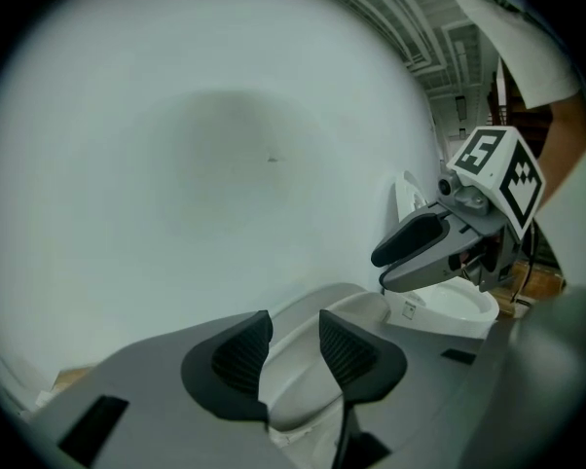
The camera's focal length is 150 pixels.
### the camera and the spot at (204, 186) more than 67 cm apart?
Nope.

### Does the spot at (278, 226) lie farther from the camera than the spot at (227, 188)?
Yep.

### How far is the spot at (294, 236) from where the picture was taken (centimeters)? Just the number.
42.0

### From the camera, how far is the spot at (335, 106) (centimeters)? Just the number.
44.1

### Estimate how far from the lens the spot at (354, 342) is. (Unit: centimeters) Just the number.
6.4

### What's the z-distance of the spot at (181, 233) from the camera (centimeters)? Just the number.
27.4

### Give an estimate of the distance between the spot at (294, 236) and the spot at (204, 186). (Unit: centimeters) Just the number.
26.3

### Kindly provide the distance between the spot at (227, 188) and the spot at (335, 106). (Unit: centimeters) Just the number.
50.1

